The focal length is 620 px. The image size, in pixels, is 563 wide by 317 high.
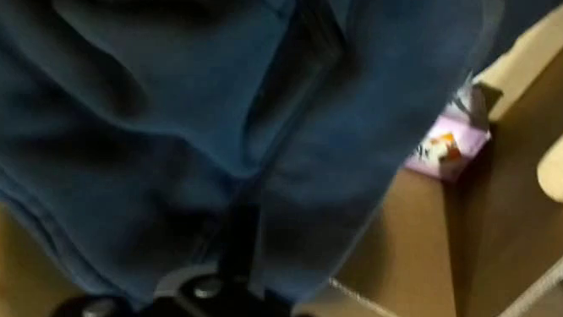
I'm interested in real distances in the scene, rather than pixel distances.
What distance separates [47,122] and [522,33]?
1.317 feet

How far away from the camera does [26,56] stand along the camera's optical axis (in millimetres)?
256

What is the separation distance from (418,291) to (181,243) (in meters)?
0.19

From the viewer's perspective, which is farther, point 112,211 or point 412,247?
point 412,247

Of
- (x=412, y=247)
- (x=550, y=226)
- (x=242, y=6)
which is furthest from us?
(x=412, y=247)

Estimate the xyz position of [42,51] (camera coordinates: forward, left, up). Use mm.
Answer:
(251, 94, 42)

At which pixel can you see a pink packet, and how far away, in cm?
(448, 147), 52.6 cm

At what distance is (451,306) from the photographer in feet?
1.36

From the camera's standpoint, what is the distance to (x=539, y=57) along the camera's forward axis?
0.54 m

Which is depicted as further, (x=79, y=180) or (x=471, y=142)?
(x=471, y=142)

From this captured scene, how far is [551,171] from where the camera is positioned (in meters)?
0.35

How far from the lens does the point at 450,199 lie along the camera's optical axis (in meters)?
0.53

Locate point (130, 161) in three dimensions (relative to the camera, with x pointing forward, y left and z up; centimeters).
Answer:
(27.6, 6.6, -0.2)

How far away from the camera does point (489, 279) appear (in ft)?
1.28

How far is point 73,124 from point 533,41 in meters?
0.42

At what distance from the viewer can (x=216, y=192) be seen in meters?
0.29

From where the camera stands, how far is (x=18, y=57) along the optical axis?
258 mm
